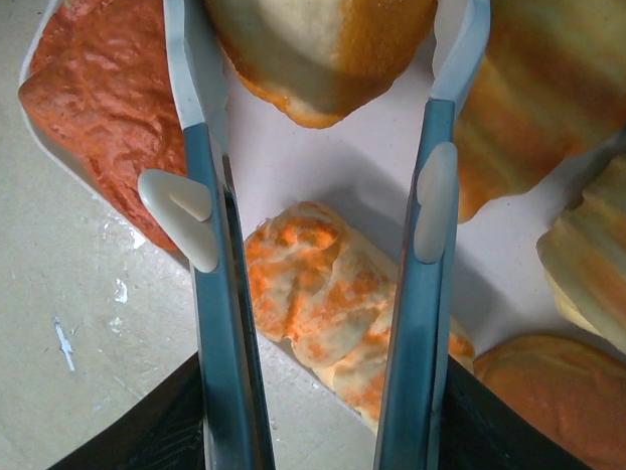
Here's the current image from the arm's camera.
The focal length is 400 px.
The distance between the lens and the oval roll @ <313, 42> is eleven centimetres.
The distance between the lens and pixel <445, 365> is seven centimetres.
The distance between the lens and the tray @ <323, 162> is nineteen centimetres.
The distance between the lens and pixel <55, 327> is twenty-five centimetres.
